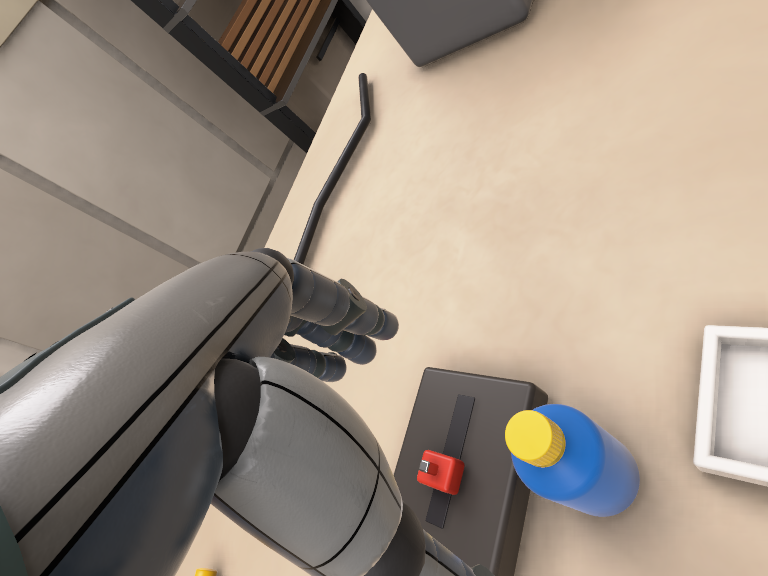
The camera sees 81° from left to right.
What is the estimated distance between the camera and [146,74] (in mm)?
2209

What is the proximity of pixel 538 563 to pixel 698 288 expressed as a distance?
274 mm

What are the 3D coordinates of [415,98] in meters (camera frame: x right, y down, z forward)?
(0.060, -0.360, 0.852)

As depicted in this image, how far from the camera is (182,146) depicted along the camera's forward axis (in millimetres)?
2282

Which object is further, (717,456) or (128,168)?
(128,168)

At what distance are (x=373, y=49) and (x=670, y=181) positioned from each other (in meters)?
0.845

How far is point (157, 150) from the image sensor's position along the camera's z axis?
7.203 feet

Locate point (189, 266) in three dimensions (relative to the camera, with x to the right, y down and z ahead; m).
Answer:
(-1.021, -0.113, 2.357)

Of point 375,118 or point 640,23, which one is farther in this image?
point 375,118

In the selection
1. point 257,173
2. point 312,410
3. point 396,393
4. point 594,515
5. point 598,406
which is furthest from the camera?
point 257,173

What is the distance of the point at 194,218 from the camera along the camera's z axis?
2325mm

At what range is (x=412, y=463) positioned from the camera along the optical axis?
17.72 inches

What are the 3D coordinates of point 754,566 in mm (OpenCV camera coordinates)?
(245, 184, 297)

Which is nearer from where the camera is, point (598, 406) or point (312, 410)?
point (312, 410)

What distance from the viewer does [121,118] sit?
2.082 metres

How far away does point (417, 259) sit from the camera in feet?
2.110

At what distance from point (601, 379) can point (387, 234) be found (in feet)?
1.306

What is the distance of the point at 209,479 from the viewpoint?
0.068 m

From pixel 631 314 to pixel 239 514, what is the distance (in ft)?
1.402

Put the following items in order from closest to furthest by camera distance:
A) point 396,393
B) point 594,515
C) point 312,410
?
1. point 312,410
2. point 594,515
3. point 396,393

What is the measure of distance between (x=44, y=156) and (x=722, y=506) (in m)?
2.379

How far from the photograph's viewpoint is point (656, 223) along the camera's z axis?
1.459 feet

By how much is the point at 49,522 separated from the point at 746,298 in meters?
0.462
